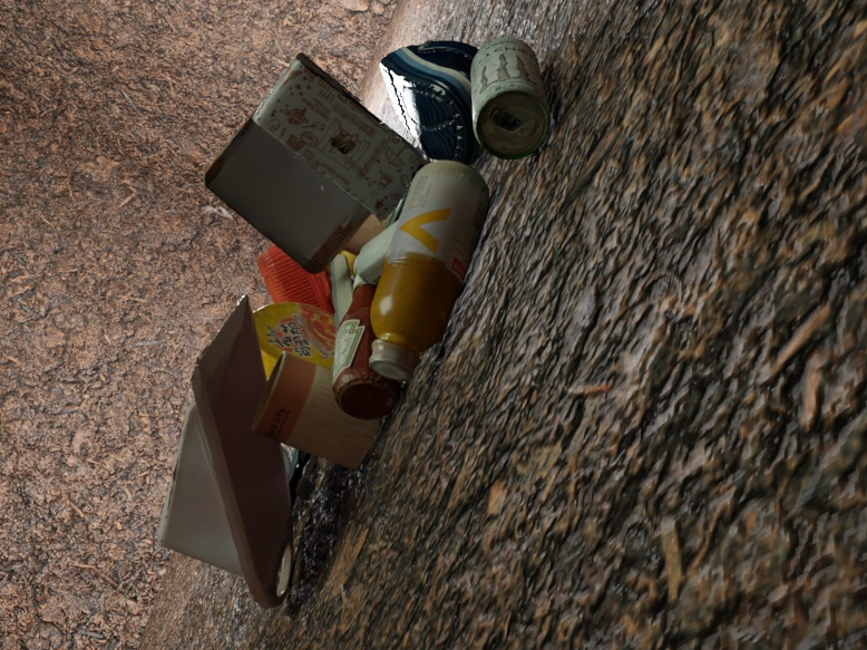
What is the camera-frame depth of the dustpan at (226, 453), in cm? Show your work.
Edges: (242, 296), (222, 568)
True size parallel to the image plane ~ 26.8 cm
Size in pixels = sqrt((242 - 222)**2 + (568 - 296)**2) = 273 px
Focal length ~ 1020 px
Distance = focal length * true size / size in pixels = 1020 * 26.8 / 273 = 100.1 cm
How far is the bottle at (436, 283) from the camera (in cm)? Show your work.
Edges: (460, 163), (388, 378)
True size parallel to the image plane ~ 18.7 cm
Size in pixels = sqrt((460 - 388)**2 + (378 - 163)**2) = 227 px
Distance = focal length * true size / size in pixels = 1020 * 18.7 / 227 = 84.0 cm
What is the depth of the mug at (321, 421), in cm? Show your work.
Edges: (266, 390), (377, 434)
True size parallel to the image plane ~ 11.5 cm
Size in pixels = sqrt((377 - 266)**2 + (434 - 390)**2) = 119 px
Distance = focal length * true size / size in pixels = 1020 * 11.5 / 119 = 98.6 cm
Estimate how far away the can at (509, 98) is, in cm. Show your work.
Edges: (506, 36), (513, 159)
True size parallel to the image plane ~ 9.9 cm
Size in pixels = sqrt((513 - 506)**2 + (159 - 36)**2) = 123 px
Distance = focal length * true size / size in pixels = 1020 * 9.9 / 123 = 82.1 cm
